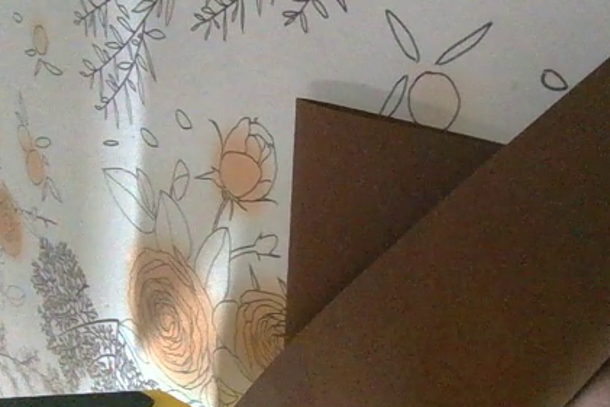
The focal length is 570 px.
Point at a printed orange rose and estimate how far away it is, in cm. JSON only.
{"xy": [170, 303], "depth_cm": 14.7}
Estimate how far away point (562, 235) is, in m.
0.072
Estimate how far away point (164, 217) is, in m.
0.140
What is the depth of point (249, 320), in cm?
12.7
